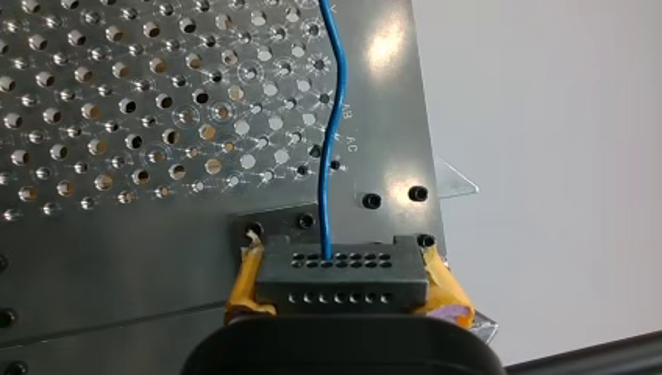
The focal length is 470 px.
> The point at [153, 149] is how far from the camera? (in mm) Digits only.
267
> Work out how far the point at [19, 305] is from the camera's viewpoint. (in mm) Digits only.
260
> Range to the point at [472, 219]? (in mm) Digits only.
317
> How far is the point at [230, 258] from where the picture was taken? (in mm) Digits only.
275
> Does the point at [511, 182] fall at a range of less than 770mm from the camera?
yes
